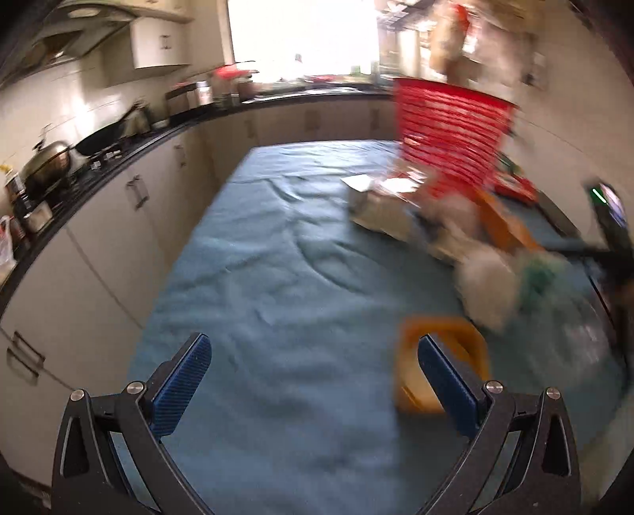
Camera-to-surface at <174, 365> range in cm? 7.8
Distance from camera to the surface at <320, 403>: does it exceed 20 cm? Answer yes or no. No.
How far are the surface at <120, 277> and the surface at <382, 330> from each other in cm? 93.6
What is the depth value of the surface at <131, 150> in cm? 83.8
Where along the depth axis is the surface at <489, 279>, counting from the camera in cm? 16.2
